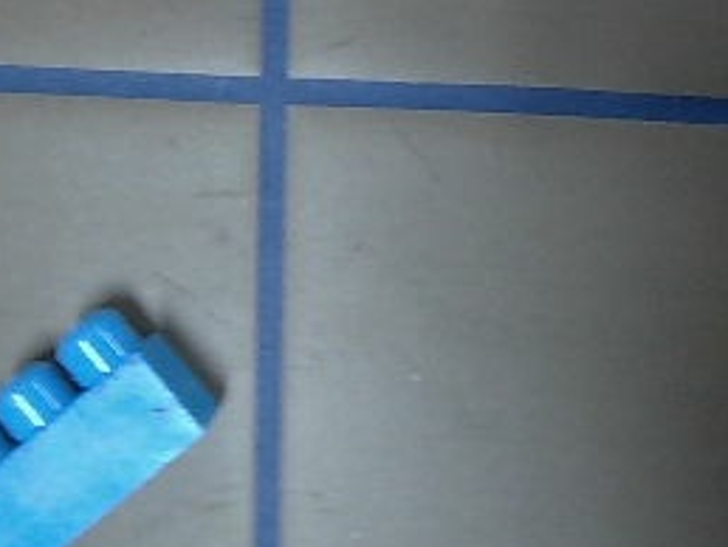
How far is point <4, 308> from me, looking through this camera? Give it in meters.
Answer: 0.502 meters, roughly.
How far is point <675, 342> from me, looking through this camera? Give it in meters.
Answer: 0.485 meters, roughly.
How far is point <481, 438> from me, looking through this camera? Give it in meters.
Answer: 0.498 meters, roughly.
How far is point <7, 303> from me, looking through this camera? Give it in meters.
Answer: 0.502 meters, roughly.
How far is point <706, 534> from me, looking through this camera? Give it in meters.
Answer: 0.499 meters, roughly.
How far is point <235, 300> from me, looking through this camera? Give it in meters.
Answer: 0.495 meters, roughly.
